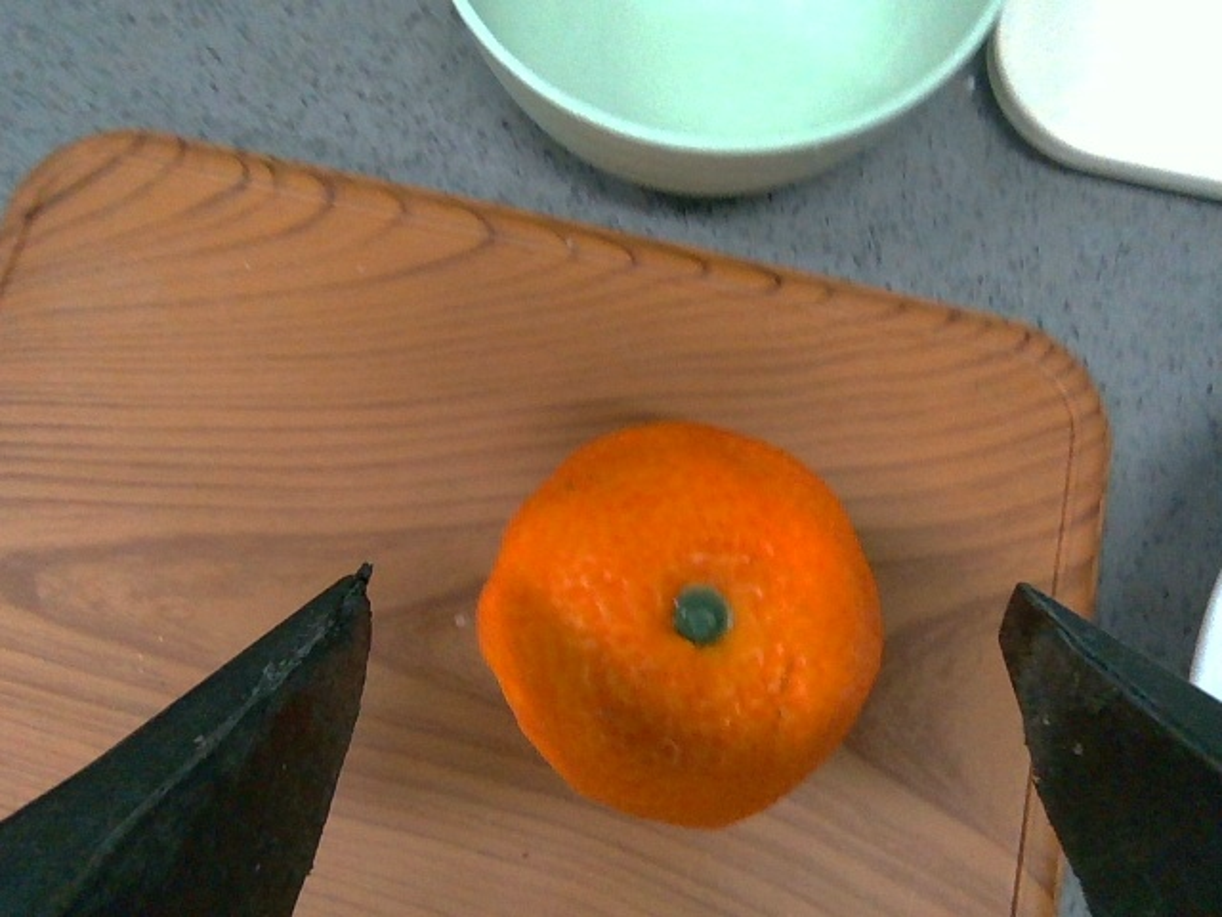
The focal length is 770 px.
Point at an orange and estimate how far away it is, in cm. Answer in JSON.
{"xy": [680, 621], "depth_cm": 11.3}
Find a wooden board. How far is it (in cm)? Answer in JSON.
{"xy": [281, 373], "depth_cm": 19.4}
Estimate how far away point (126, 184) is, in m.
0.205
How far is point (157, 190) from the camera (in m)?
0.204
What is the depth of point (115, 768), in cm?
6.6
